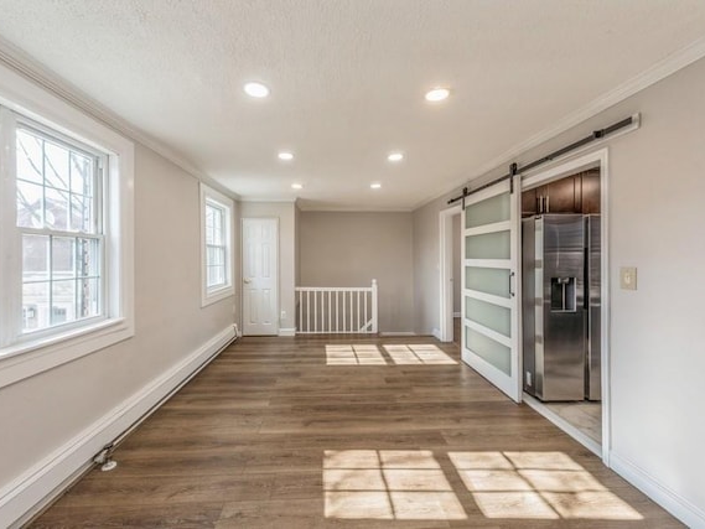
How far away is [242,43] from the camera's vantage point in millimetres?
1556

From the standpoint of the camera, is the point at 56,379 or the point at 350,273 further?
the point at 350,273

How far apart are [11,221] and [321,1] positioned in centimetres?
186

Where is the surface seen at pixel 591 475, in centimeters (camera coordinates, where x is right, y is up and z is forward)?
(147, -130, 211)

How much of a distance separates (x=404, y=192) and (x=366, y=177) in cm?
124

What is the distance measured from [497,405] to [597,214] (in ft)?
6.51

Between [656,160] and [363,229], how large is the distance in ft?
18.1

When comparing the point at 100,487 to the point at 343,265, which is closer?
the point at 100,487

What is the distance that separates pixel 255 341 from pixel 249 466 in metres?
3.29

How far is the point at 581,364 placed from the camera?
316 cm

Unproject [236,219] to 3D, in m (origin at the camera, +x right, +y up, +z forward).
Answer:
(-1.93, 0.74, 5.44)

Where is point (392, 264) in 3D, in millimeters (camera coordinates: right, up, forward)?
(852, 0, 7290)

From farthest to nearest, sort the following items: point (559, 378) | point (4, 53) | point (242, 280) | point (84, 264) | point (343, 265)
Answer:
point (343, 265) > point (242, 280) > point (559, 378) > point (84, 264) > point (4, 53)

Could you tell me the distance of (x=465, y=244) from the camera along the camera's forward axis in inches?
166

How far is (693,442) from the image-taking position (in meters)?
1.71

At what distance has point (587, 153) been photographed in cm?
234

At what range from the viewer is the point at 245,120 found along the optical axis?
7.97 ft

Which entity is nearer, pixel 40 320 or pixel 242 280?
pixel 40 320

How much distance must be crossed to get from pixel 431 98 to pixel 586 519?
8.15ft

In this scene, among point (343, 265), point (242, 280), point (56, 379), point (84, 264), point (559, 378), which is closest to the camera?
point (56, 379)

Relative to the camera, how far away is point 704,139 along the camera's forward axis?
65.1 inches

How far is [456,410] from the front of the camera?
2959 mm

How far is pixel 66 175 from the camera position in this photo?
7.05ft
